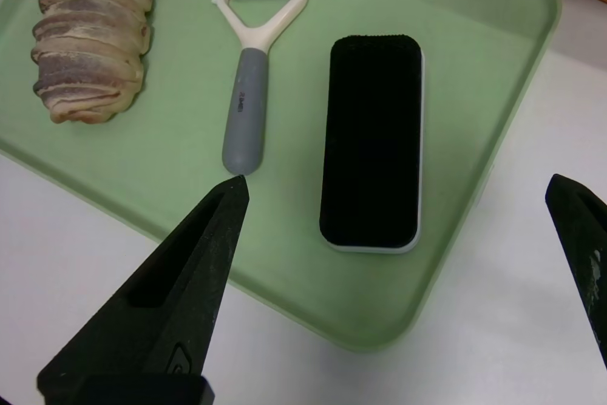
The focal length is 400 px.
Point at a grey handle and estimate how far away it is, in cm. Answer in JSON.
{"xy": [244, 137], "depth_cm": 24.6}
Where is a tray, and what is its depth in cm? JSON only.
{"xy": [136, 163], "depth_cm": 27.5}
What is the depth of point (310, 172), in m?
0.26
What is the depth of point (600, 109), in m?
0.25
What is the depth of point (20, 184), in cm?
28.6
